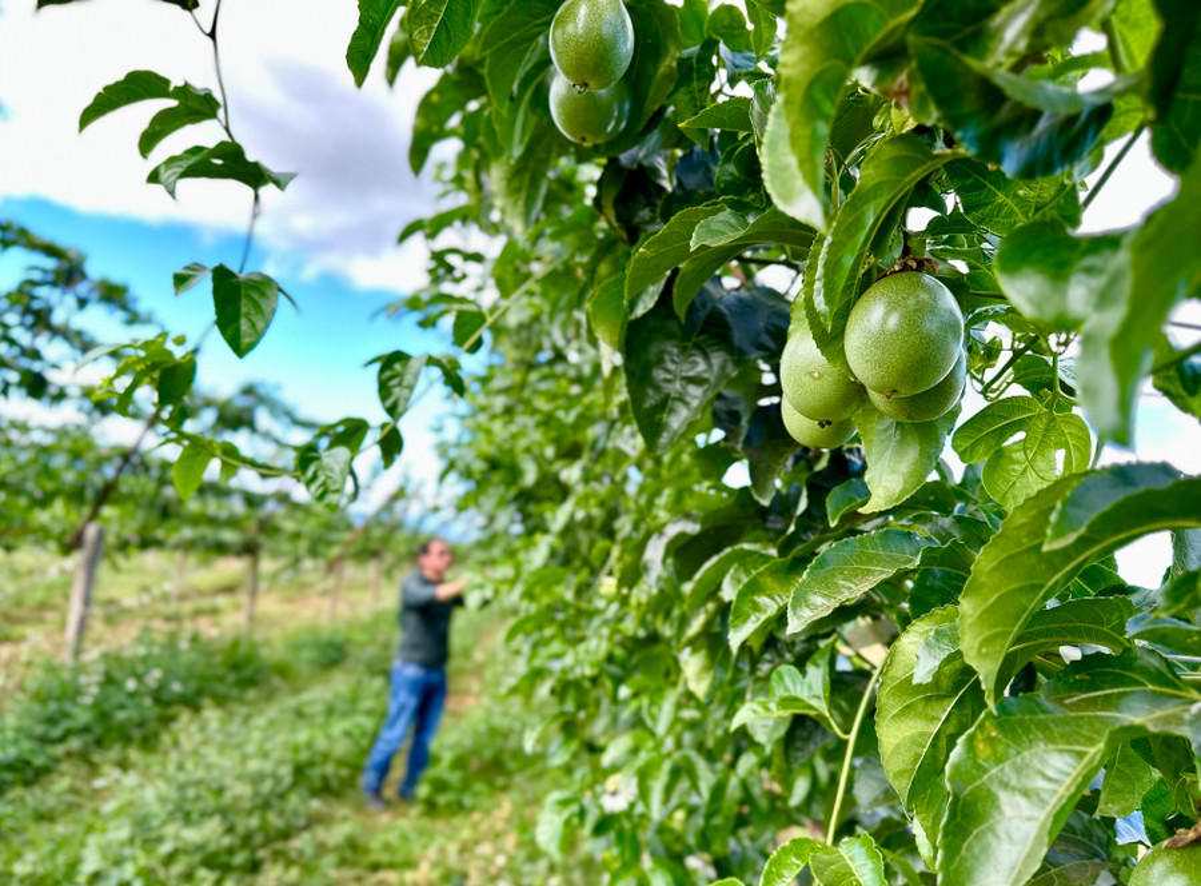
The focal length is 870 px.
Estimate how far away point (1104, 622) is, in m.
0.527
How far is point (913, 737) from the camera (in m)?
0.595
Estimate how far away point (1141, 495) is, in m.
0.397
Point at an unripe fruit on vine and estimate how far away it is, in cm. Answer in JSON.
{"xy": [904, 334], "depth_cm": 50.5}
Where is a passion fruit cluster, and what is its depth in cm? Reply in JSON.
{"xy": [878, 362], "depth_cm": 51.2}
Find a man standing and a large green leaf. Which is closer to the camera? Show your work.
Man standing: pixel (417, 671), depth: about 465.9 cm
Large green leaf: pixel (924, 722), depth: about 59.3 cm
Depths: 59.3 < 465.9
Closer: large green leaf
